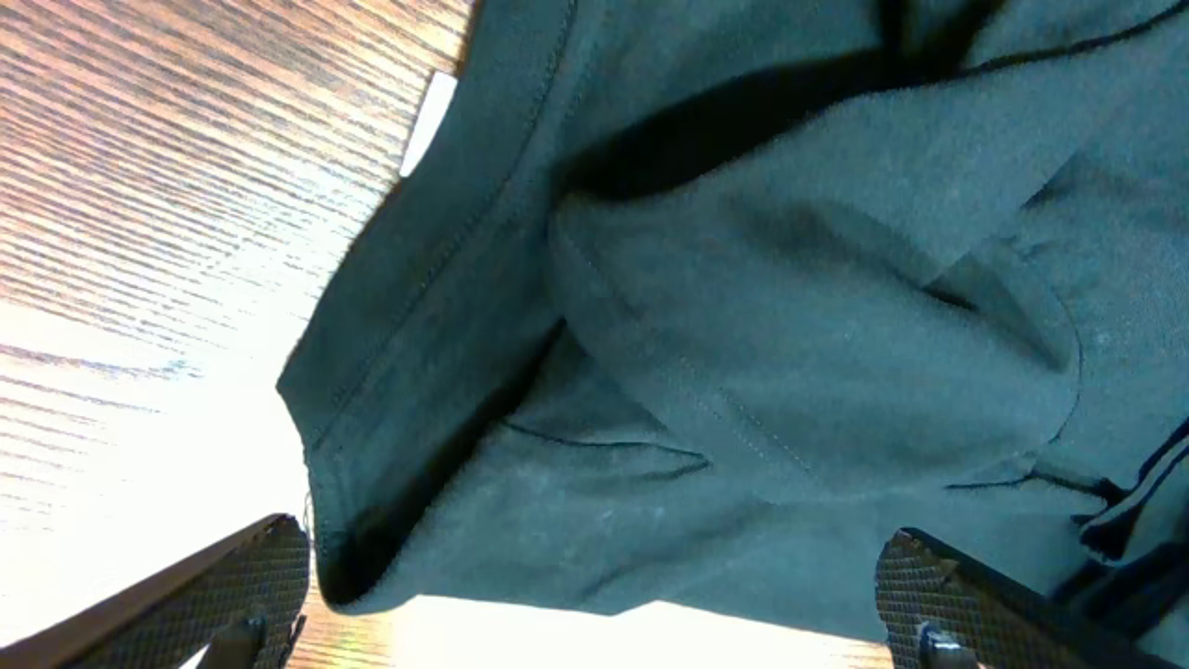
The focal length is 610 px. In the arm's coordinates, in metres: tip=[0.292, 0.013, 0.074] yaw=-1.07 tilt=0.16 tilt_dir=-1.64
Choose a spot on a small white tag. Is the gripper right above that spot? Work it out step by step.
Small white tag: at (439, 93)
Spot straight below the gripper: (556, 314)
Offset right in the picture ≈ -0.025 m
Offset up in the picture ≈ 0.055 m
Picture right, in the arm's axes = (cos(yaw), sin(yaw)) = (cos(-1.07), sin(-1.07)) = (0.480, -0.877)
Picture up, in the arm's axes = (-sin(yaw), cos(yaw)) = (0.877, 0.480)
Move = offset right × picture right + offset up × picture up = -0.025 × (0.480, -0.877) + 0.055 × (0.877, 0.480) = (0.036, 0.048) m
Goal = tip + move = (0.292, 0.013) + (0.036, 0.048) = (0.328, 0.061) m
Length of the move = √(0.036² + 0.048²) = 0.060 m
Lined up (within 0.02 m)? 0.060 ≥ 0.02, so no
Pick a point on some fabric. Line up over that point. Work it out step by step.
Fabric: at (753, 307)
Spot straight below the gripper: (556, 314)
Offset right in the picture ≈ 0.047 m
Offset up in the picture ≈ 0.007 m
Picture right, in the arm's axes = (cos(yaw), sin(yaw)) = (cos(-1.07), sin(-1.07)) = (0.480, -0.877)
Picture up, in the arm's axes = (-sin(yaw), cos(yaw)) = (0.877, 0.480)
Move = offset right × picture right + offset up × picture up = 0.047 × (0.480, -0.877) + 0.007 × (0.877, 0.480) = (0.029, -0.038) m
Goal = tip + move = (0.292, 0.013) + (0.029, -0.038) = (0.321, -0.025) m
Length of the move = √(0.029² + (-0.038)²) = 0.048 m
Lined up before moving (within 0.02 m)? 0.048 ≥ 0.02, so no
